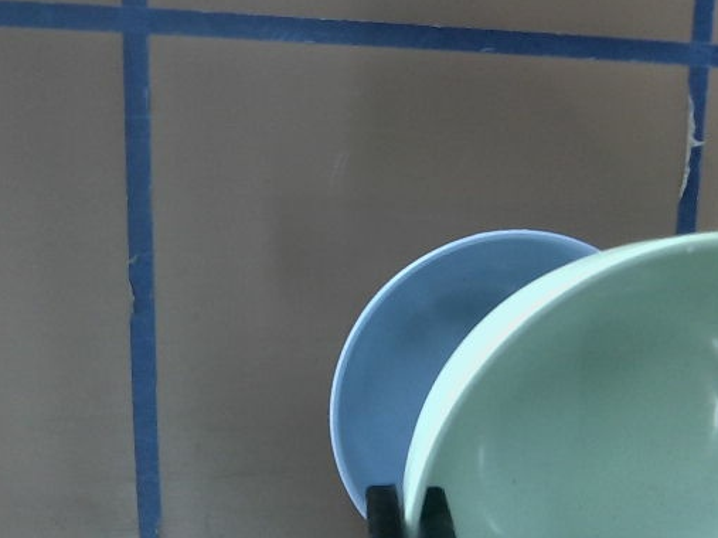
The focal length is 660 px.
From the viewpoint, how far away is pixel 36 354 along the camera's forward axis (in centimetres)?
27.5

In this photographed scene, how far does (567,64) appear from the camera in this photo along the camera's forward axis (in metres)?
0.288

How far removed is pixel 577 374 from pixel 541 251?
0.074 m

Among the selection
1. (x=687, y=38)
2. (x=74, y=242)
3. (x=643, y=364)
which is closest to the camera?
(x=643, y=364)

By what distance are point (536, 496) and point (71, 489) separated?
204 millimetres

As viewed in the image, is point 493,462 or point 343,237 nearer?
point 493,462

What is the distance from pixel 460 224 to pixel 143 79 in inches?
5.71

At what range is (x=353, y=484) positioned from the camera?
0.787 ft

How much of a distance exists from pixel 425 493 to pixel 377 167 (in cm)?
16.4

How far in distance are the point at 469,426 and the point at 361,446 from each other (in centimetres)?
8.9

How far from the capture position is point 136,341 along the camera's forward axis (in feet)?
0.916

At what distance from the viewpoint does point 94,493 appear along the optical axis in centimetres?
28.5

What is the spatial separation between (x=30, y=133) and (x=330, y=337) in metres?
0.148

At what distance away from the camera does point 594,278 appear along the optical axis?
14.5 centimetres

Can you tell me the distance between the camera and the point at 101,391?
0.918 feet

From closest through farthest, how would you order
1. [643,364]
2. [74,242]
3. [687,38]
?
1. [643,364]
2. [74,242]
3. [687,38]

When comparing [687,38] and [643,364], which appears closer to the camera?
[643,364]

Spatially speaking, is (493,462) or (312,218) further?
(312,218)

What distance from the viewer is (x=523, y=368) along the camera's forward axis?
17.7 cm

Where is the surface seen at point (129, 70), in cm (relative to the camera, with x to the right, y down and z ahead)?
(-9.2, -8.0, 26.6)

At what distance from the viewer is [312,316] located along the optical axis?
0.287 meters

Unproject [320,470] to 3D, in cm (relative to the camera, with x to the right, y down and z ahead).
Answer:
(-1.7, 9.2, 29.6)

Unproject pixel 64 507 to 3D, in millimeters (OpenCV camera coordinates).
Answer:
(-129, 105, 284)
